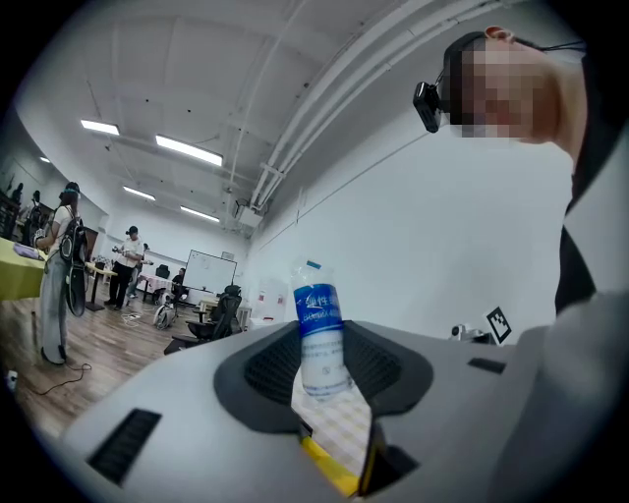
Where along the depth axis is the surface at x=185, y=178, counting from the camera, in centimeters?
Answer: 295.8 centimeters
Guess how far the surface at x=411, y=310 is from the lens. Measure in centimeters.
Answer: 55.4 centimeters
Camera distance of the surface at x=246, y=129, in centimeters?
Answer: 196.6 centimeters
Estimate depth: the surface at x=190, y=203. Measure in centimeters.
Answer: 395.9 centimeters
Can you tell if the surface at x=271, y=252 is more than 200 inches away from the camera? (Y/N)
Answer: N
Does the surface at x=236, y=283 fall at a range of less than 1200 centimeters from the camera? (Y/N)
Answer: Y
